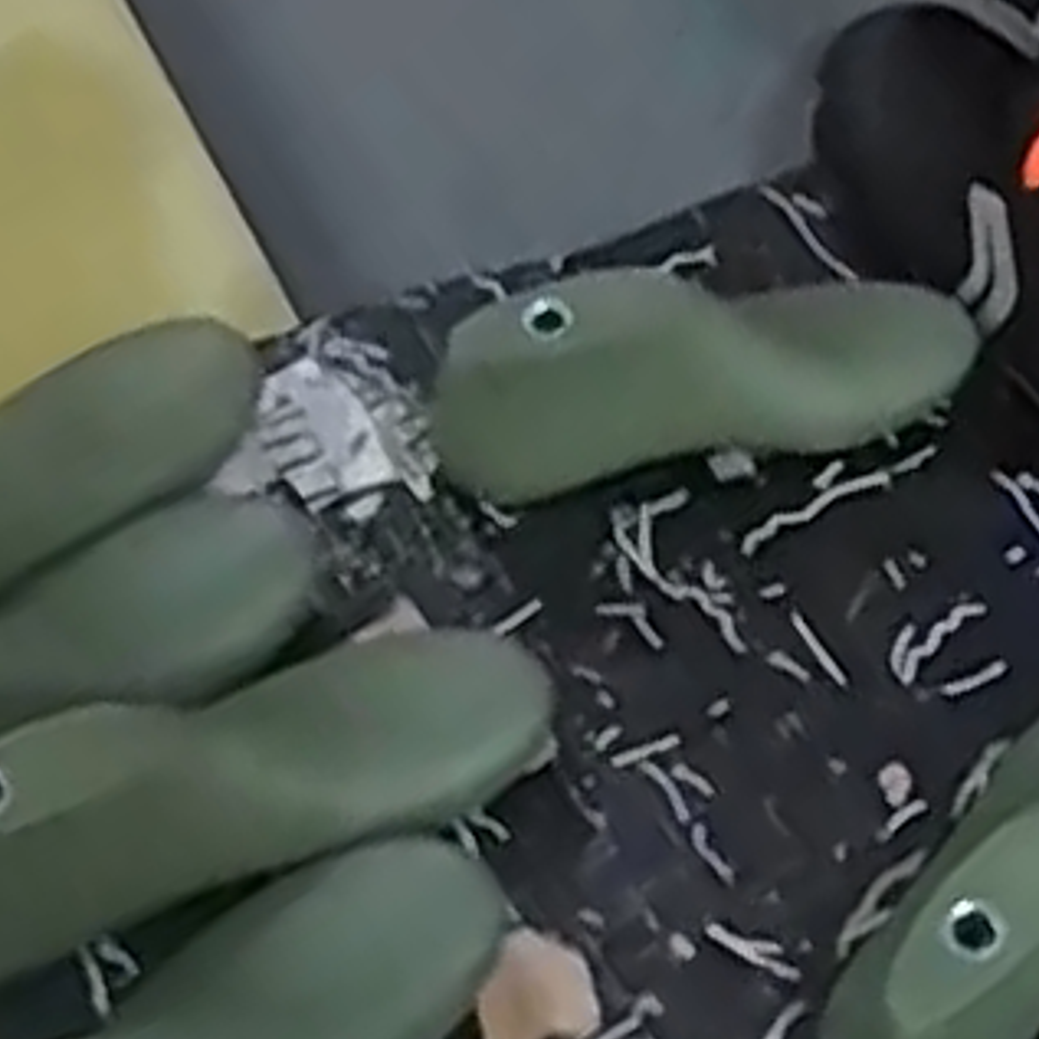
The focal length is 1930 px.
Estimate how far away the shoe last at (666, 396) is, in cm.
66.5
